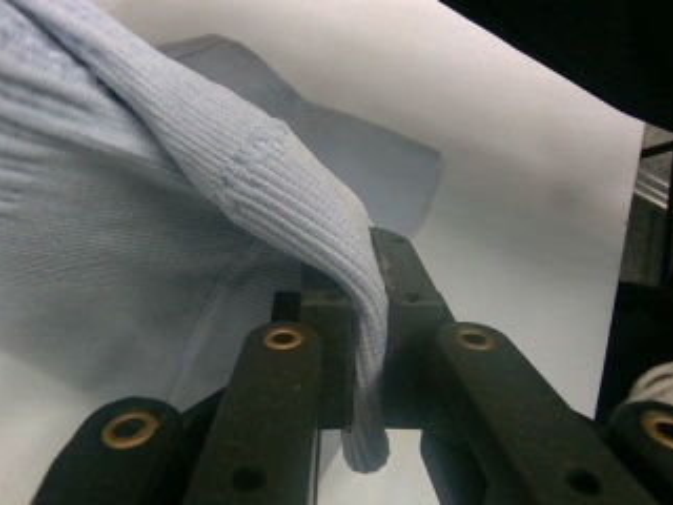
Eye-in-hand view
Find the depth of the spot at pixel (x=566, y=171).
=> 26.5 centimeters
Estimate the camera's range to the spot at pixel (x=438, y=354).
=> 7.4 centimeters
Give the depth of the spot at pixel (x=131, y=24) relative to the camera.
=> 25.4 centimeters
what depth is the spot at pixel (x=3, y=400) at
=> 15.7 centimeters
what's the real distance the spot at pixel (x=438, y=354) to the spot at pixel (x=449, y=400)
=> 0.7 centimeters
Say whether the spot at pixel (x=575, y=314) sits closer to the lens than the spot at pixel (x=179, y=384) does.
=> no
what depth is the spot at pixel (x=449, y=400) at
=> 7.0 centimeters
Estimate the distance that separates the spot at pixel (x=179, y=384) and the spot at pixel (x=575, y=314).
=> 18.1 centimeters
